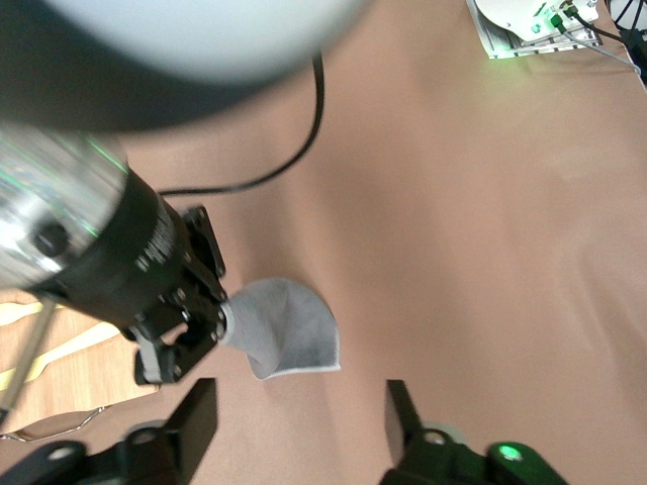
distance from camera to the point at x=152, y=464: 3.8 in
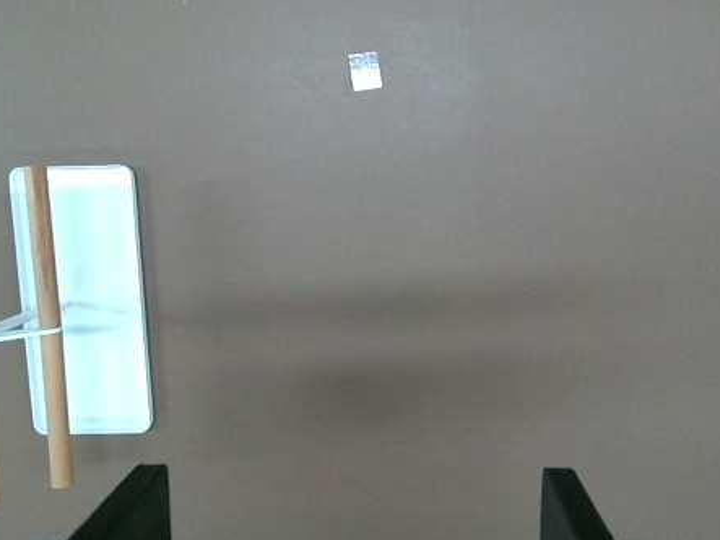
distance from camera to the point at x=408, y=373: 22.5 in
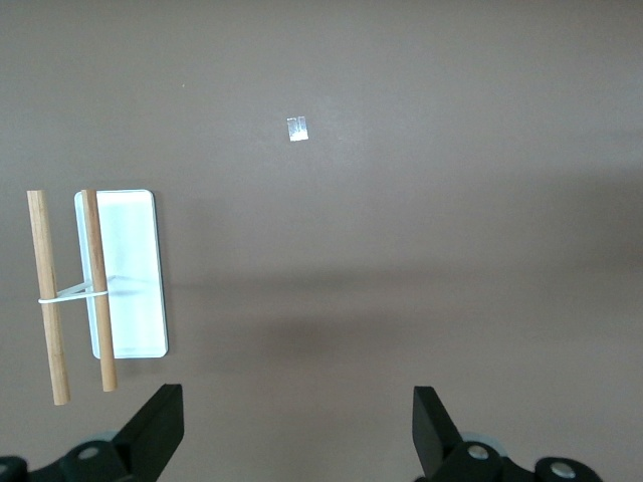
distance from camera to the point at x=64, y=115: 20.7 in
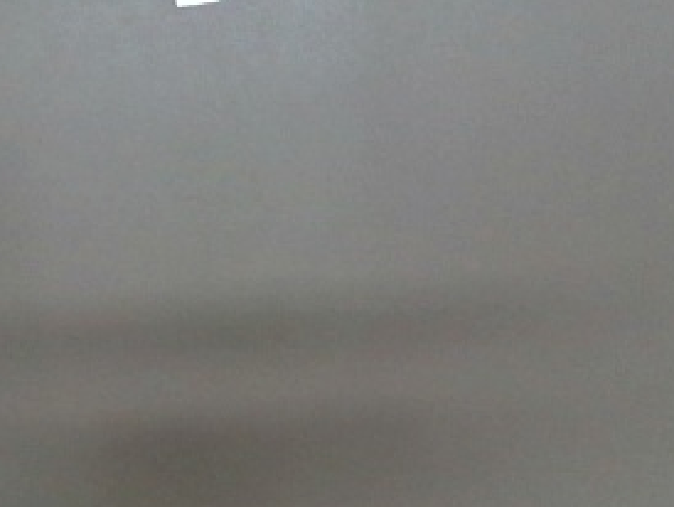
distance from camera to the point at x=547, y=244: 22.4 in
